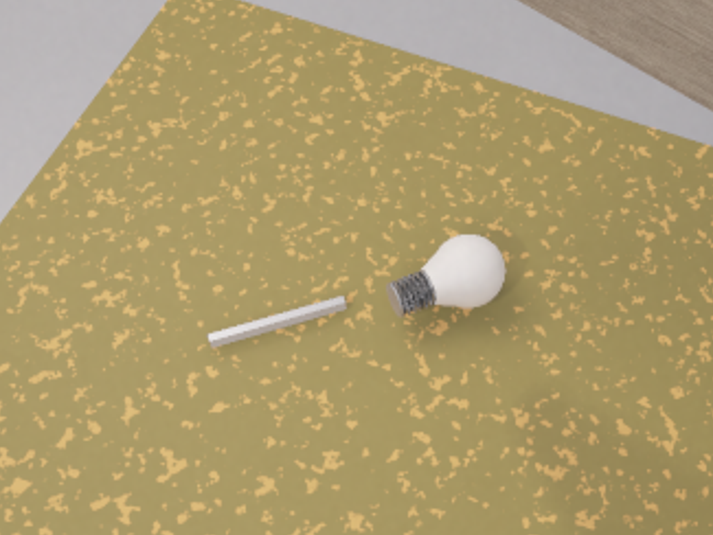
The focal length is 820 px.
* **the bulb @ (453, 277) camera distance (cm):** 29.1
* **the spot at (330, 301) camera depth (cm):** 30.7
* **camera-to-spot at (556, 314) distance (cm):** 30.8
